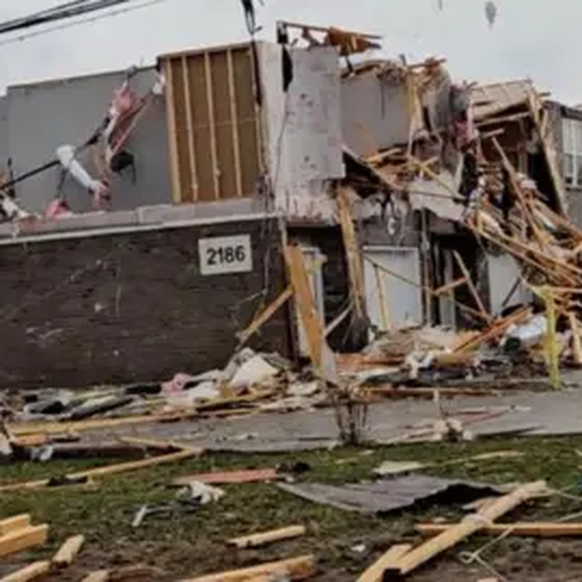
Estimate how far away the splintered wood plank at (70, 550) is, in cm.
829.7
